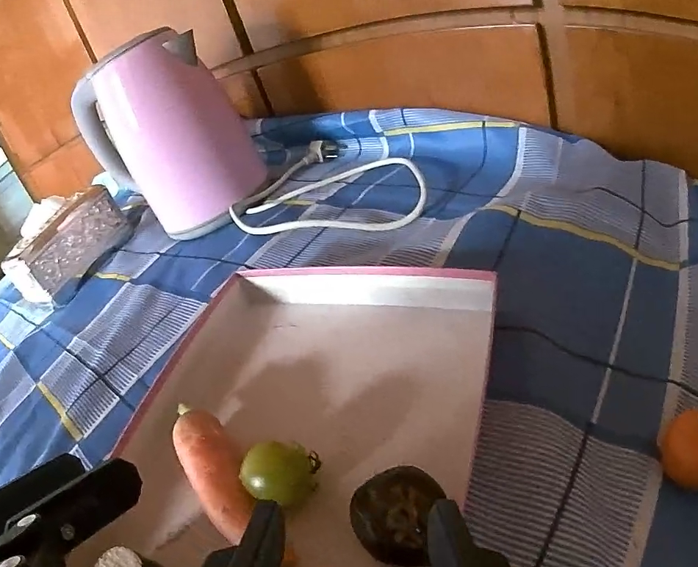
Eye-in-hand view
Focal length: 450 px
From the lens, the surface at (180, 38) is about 16 inches away.
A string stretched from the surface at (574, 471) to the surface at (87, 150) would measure 45 inches.
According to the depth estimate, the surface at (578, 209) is 12 inches from the camera.
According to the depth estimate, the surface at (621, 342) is 9 inches from the camera.
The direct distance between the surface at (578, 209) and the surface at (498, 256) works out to 3 inches.
